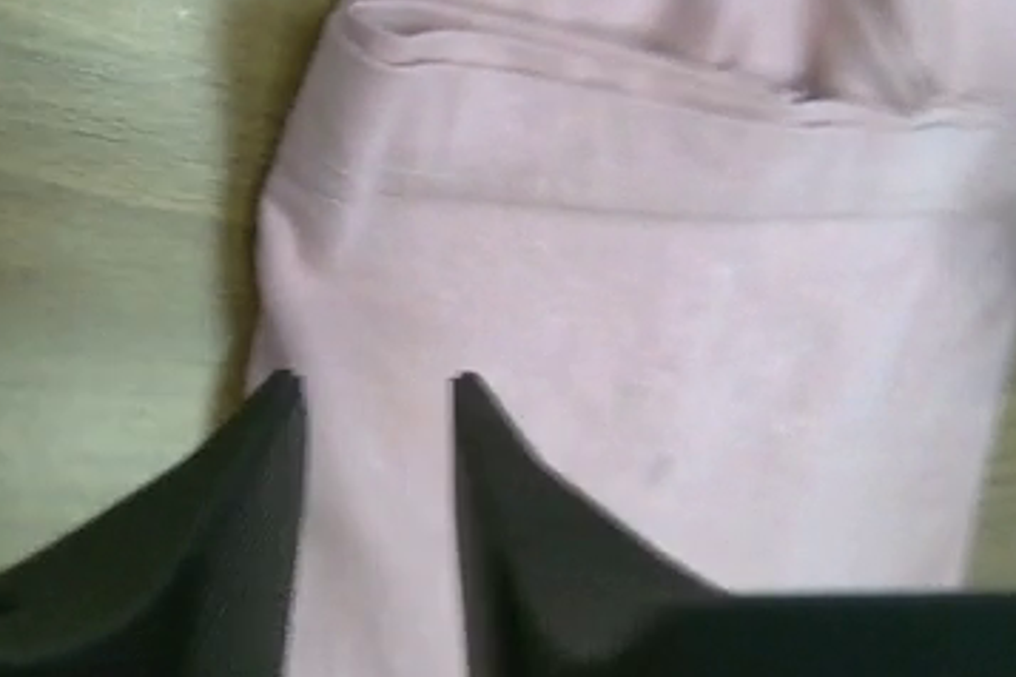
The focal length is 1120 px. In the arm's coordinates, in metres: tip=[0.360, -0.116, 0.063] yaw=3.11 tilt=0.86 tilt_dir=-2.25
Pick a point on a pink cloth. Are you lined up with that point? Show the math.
Pink cloth: pixel (641, 152)
Where the gripper would land if lowered straight down: (199, 292)
Offset right in the image ~ 0.085 m
Offset up in the image ~ 0.019 m
Image right, in the arm's axes = (cos(yaw), sin(yaw)) = (cos(3.11), sin(3.11)) = (-1.000, 0.032)
Image up, in the arm's axes = (-sin(yaw), cos(yaw)) = (-0.032, -1.000)
Move = offset right * image right + offset up * image up = 0.085 * (-1.000, 0.032) + 0.019 * (-0.032, -1.000) = (-0.086, -0.016) m
New position = tip + move = (0.360, -0.116) + (-0.086, -0.016) = (0.274, -0.132) m
Length of the move = sqrt((-0.086)**2 + (-0.016)**2) = 0.087 m
Lined up (within 0.02 m)? 0.087 >= 0.02, so no
